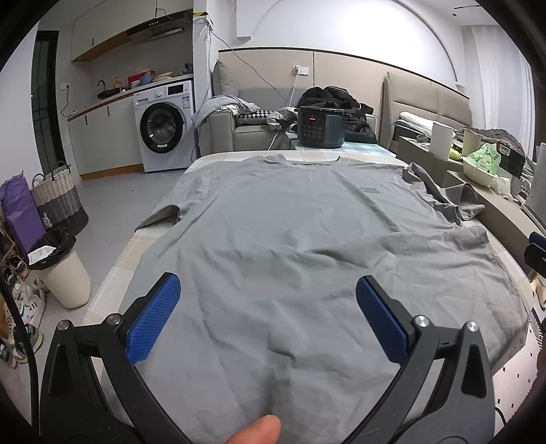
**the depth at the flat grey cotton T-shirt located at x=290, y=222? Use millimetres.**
Approx. 335 mm.

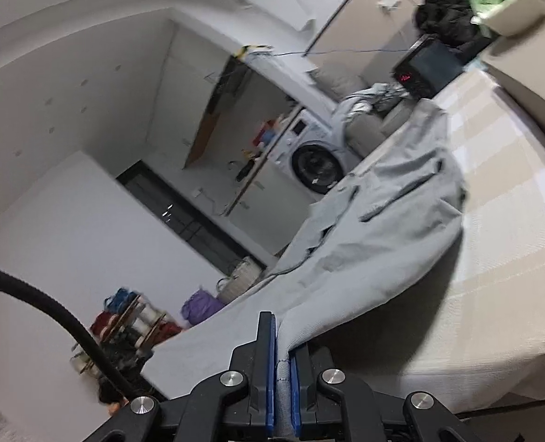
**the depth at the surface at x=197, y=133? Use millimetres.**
Approx. 3302 mm.

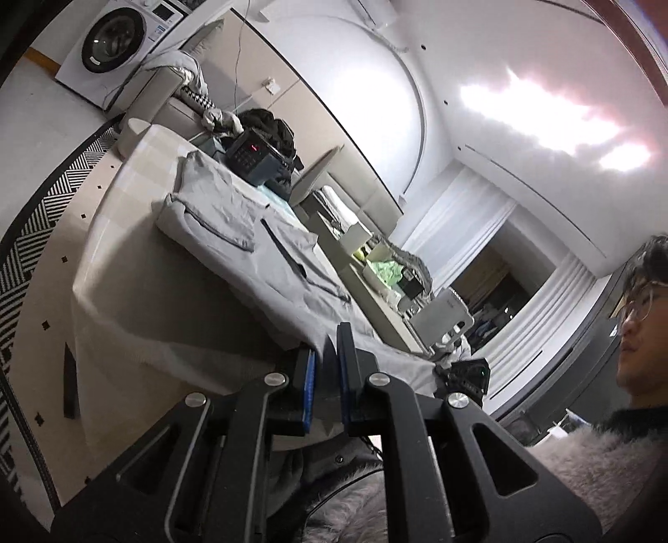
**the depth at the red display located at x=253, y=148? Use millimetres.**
Approx. 1220 mm.

